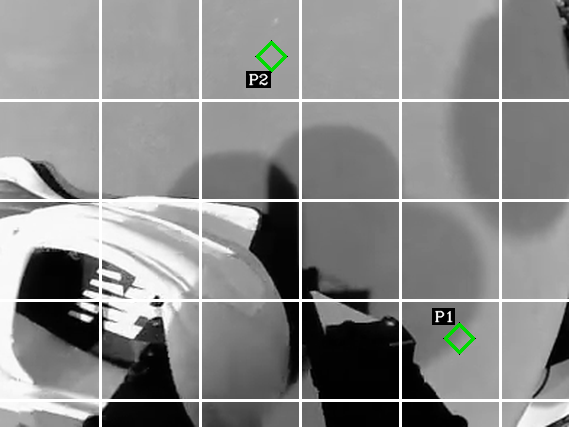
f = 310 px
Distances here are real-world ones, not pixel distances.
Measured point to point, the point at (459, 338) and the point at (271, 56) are twenty-one centimetres apart.
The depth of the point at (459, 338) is sixteen centimetres.
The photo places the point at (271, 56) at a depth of sixteen centimetres.
